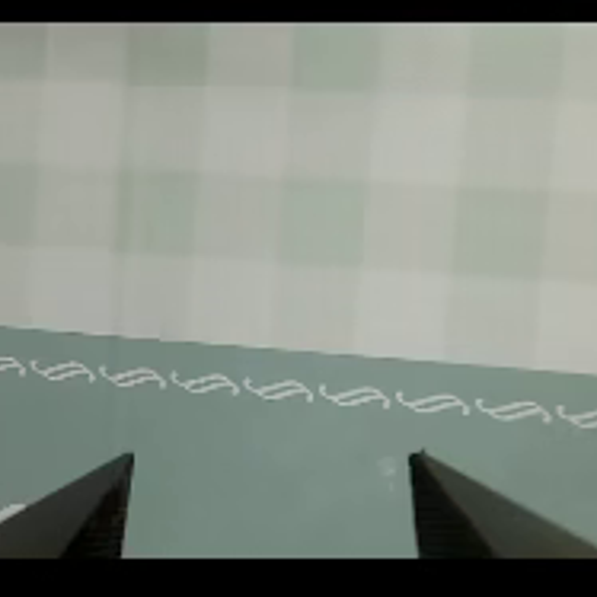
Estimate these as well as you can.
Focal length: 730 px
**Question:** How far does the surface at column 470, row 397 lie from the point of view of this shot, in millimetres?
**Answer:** Close to 338 millimetres.

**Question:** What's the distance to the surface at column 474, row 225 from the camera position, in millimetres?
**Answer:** The surface at column 474, row 225 sits about 341 millimetres away.

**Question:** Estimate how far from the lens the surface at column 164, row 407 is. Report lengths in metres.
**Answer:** 0.350 metres or so.

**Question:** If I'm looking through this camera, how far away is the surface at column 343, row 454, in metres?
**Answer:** Close to 0.343 metres.

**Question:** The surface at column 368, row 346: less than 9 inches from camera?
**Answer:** no

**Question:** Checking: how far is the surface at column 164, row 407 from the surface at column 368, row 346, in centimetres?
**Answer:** Around 10.2 centimetres, point to point.

